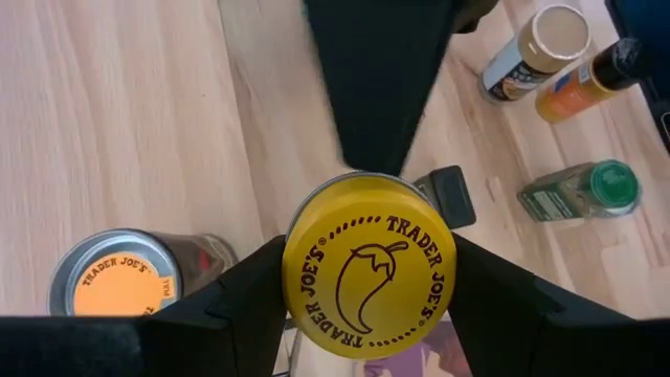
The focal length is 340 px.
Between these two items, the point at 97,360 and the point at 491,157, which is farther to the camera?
the point at 491,157

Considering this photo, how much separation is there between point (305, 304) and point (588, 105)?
42.0 centimetres

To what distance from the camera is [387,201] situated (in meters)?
0.08

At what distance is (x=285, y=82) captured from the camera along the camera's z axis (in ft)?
1.33

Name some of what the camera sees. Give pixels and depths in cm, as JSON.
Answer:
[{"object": "yellow-lidded spice jar", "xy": [369, 265], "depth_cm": 8.4}]

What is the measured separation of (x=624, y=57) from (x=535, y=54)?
8.0 centimetres

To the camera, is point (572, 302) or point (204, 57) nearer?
point (572, 302)

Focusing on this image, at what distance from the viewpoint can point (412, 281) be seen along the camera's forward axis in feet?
0.28

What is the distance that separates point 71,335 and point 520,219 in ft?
1.44

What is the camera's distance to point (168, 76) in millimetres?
245

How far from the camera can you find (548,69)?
33.2 centimetres

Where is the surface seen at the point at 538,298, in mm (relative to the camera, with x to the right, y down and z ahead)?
(38, 20, 63)

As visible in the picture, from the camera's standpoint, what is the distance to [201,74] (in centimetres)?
24.7

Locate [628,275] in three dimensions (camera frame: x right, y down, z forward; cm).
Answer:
(34.5, 9.9, 39.7)

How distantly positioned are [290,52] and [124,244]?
13.48 inches

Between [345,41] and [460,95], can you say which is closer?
[345,41]

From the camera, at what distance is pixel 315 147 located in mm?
396

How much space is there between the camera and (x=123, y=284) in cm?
12.6
